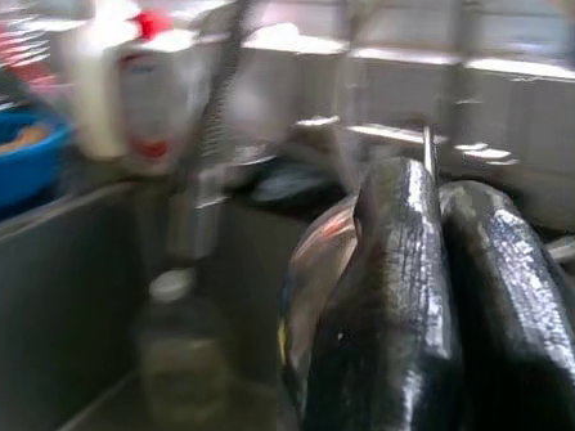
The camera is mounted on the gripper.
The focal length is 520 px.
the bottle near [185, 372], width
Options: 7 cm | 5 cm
7 cm

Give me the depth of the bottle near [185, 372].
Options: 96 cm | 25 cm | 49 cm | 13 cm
49 cm

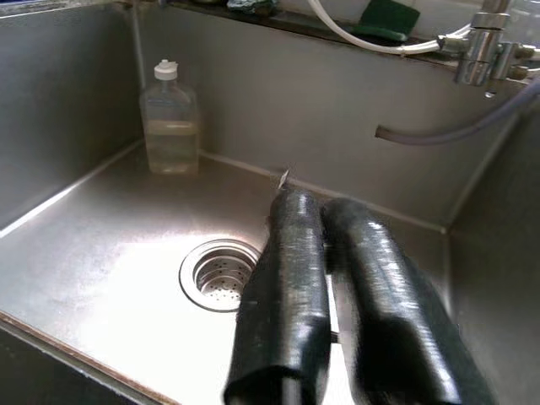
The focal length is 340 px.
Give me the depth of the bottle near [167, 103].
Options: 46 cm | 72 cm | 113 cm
46 cm

